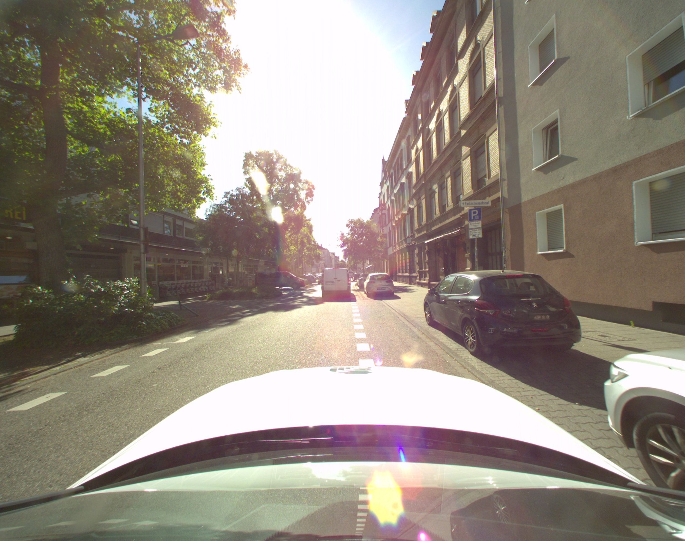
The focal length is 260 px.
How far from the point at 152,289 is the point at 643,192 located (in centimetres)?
1325

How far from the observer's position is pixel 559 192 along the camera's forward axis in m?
7.69

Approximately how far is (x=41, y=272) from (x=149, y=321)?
3.36 m

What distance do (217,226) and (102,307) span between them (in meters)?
11.4

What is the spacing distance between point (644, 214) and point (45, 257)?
49.7ft

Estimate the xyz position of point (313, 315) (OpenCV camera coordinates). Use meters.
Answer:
(-1.20, 1.64, 9.19)

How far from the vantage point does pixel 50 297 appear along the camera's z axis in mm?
6559

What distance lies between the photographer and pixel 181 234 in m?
23.0

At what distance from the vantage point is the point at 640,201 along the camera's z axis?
5.76 metres

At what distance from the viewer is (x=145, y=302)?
287 inches

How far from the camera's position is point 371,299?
14.4 metres

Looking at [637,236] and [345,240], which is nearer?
[637,236]

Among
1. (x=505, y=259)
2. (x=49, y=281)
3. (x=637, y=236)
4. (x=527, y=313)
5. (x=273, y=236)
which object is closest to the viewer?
(x=527, y=313)

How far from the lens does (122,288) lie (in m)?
7.39

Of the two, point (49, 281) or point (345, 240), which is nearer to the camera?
point (49, 281)

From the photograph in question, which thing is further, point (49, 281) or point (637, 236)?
point (49, 281)

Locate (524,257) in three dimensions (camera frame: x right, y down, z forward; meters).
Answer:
(6.43, -0.42, 9.28)

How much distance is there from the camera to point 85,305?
6451 millimetres

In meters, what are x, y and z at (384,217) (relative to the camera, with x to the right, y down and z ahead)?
(6.12, -8.27, 41.69)

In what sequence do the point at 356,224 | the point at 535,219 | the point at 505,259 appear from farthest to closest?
the point at 356,224
the point at 505,259
the point at 535,219

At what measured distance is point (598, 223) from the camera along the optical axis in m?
6.56

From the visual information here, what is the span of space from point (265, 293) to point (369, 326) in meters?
12.4

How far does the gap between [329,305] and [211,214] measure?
10.9m
